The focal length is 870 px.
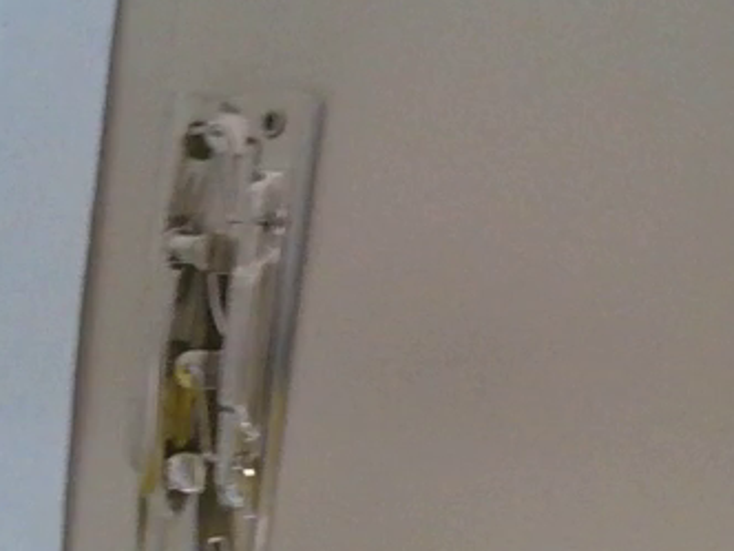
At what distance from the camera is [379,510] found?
15.6 centimetres

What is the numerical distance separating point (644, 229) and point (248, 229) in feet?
0.287

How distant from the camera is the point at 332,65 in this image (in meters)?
0.175

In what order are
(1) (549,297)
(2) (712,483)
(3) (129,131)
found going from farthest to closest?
(3) (129,131) → (1) (549,297) → (2) (712,483)

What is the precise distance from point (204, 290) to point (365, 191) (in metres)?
0.049

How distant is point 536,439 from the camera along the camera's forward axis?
0.448 feet

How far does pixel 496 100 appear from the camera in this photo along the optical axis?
14.9cm

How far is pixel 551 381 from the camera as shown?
13.6cm

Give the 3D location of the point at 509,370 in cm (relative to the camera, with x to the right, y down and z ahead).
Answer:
(2.3, 1.6, 14.1)

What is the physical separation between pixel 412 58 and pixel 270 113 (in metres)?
0.037

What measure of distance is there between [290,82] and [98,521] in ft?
0.383

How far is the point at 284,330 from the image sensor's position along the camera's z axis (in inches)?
6.95

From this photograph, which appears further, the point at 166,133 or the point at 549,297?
the point at 166,133

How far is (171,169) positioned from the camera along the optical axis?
20.6 cm

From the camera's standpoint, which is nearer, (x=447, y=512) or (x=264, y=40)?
(x=447, y=512)

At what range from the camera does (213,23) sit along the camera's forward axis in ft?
0.658

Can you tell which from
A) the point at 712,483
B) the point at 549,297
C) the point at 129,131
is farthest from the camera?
the point at 129,131

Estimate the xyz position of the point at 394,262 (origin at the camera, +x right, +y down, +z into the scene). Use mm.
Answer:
(5, -2, 159)

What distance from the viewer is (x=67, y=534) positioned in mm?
222

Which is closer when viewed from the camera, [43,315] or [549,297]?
[549,297]

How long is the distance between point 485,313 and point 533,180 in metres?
0.023

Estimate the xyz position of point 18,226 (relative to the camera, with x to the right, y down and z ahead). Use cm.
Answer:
(-9.7, -1.3, 25.0)

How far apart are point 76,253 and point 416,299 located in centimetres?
11.3
